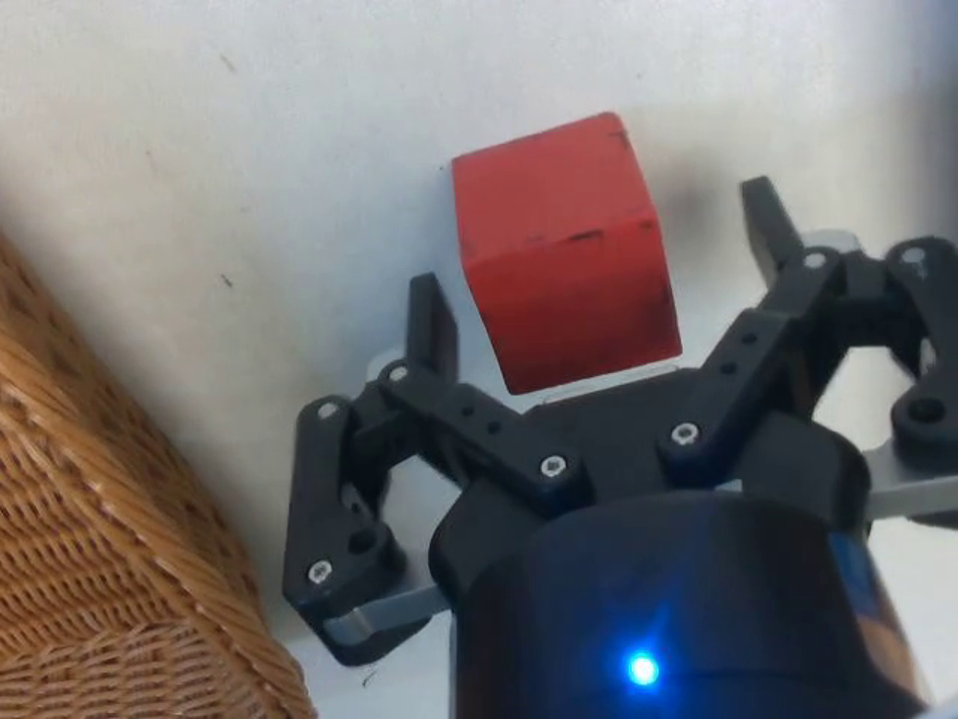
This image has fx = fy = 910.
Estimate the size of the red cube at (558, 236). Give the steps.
True span ≈ 6.7 cm
Edge pixels: (529, 137), (599, 374)
Span in pixels = √((599 - 529)² + (374 - 137)²) = 247 px
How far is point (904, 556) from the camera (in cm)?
40.5
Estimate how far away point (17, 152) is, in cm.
24.5
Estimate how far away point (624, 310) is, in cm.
22.9
